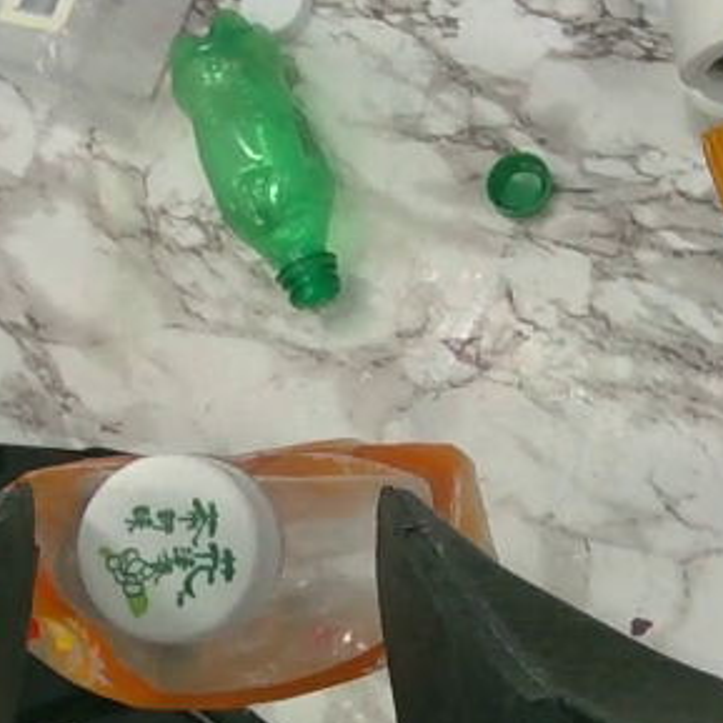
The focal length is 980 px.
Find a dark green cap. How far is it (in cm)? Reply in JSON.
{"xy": [519, 178], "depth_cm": 47.0}
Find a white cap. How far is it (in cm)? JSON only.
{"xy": [178, 539], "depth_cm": 14.7}
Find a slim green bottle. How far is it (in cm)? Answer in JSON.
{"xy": [268, 171], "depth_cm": 48.3}
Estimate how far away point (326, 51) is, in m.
0.54
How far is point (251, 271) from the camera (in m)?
0.54
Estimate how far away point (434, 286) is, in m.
0.49
